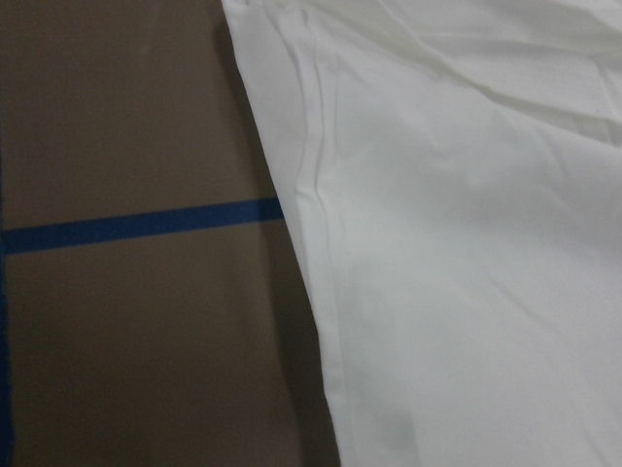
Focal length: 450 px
* **depth at the spot at [175, 87]:** 7.9 inches
* **the spot at [3, 410] depth estimate:** 6.5 inches
* **the spot at [6, 183] distance to camera:** 7.1 inches
* **nearer of the spot at [500, 273] and the spot at [321, 428]:** The spot at [321, 428]
* **depth at the spot at [435, 324]:** 7.8 inches
* **the spot at [88, 71] depth from viewpoint:** 7.7 inches
